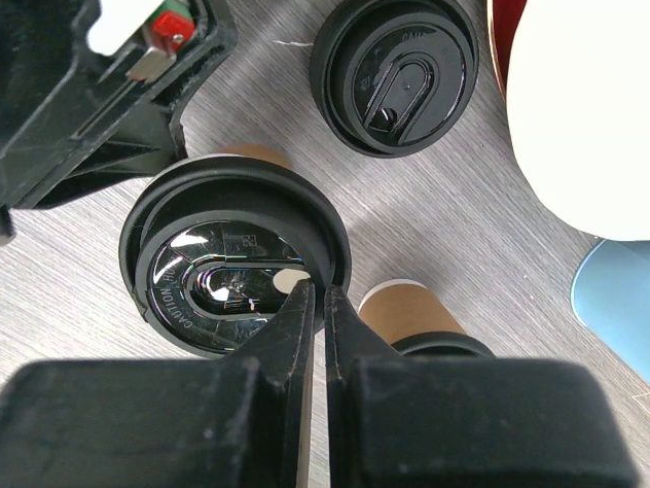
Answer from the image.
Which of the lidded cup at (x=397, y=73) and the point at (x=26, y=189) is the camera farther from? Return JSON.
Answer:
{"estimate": "lidded cup at (x=397, y=73)"}
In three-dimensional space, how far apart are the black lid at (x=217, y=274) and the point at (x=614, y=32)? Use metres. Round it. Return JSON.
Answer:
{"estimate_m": 0.25}
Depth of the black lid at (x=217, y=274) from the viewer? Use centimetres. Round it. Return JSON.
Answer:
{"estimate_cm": 14}
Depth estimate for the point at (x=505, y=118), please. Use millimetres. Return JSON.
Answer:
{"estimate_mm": 257}
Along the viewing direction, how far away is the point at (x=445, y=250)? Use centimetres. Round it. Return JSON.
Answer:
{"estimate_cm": 30}
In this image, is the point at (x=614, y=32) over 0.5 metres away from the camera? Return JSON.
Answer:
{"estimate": false}
